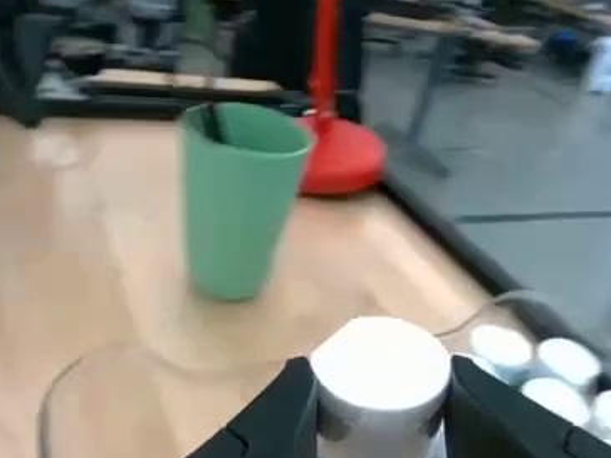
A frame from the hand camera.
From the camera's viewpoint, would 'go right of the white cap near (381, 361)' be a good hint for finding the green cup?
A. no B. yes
A
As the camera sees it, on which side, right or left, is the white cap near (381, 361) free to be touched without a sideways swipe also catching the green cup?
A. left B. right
B
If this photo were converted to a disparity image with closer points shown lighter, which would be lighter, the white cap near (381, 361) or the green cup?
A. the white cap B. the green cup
A
